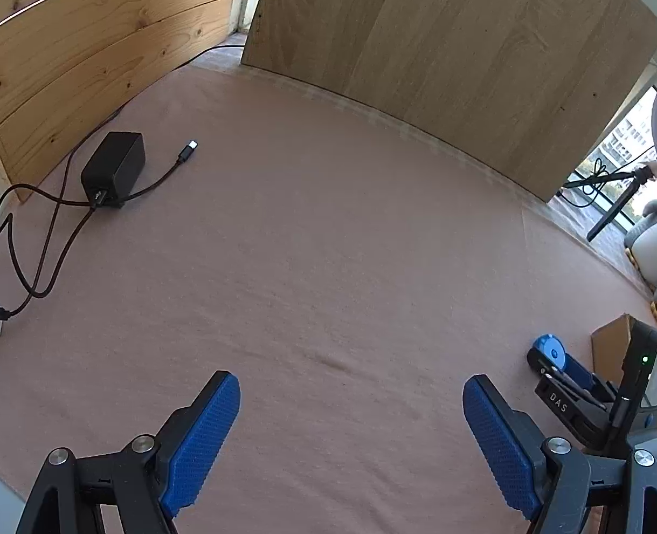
Where in the image can you see the black charger? Format: JSON
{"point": [111, 170]}
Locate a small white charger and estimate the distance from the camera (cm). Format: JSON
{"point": null, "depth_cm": null}
